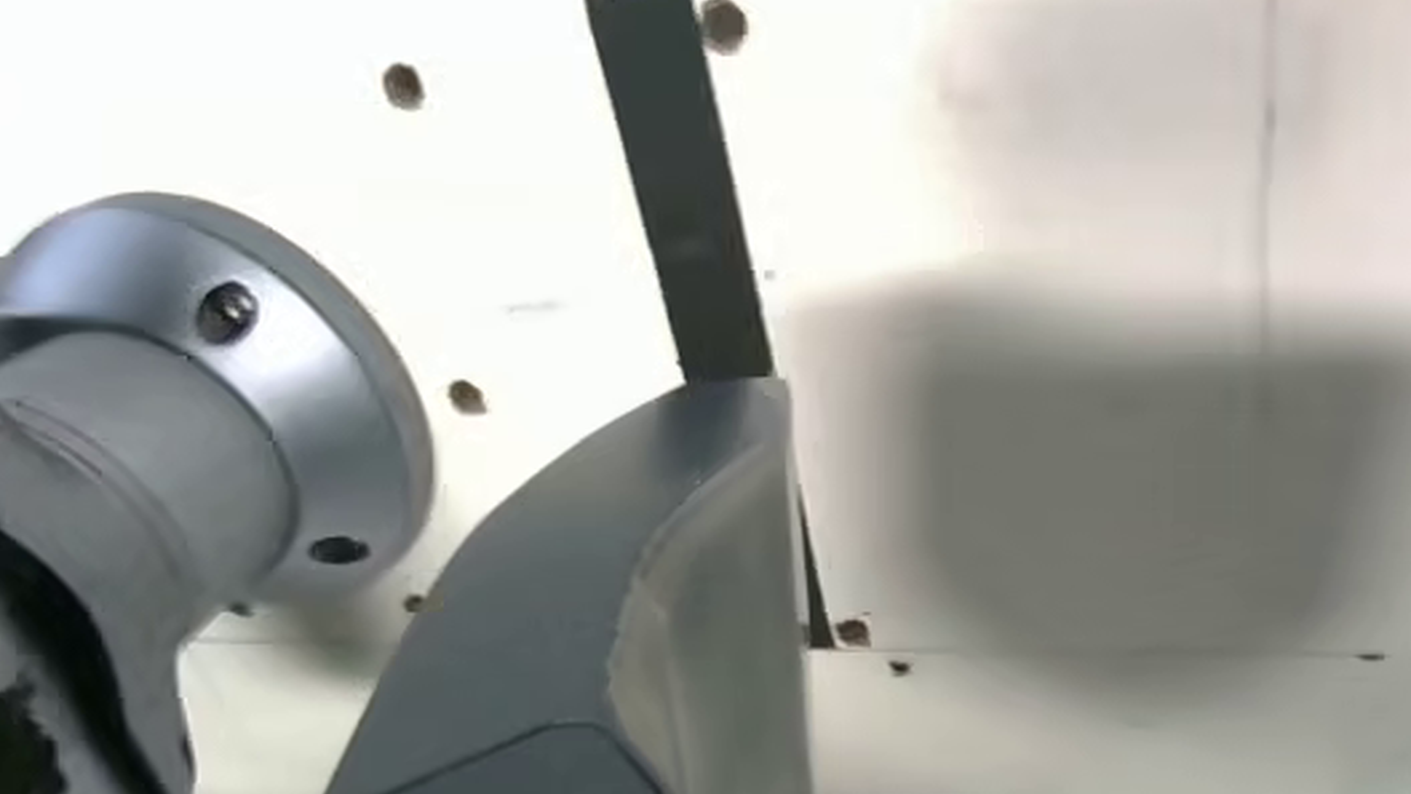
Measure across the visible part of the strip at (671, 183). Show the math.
Physical span ≈ 1.9 cm
Edges: (634, 192), (728, 171)
Span in the image = sqrt((728 - 634)^2 + (192 - 171)^2) = 96 px
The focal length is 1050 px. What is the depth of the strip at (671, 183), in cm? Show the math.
Depth = focal length * physical span / span in the image = 1050 * 1.9 / 96 = 20.8 cm
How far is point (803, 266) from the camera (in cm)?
19.9
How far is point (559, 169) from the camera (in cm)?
20.0
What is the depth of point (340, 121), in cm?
20.4
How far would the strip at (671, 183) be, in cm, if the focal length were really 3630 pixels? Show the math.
Depth = focal length * physical span / span in the image = 3630 * 1.9 / 96 = 71.8 cm
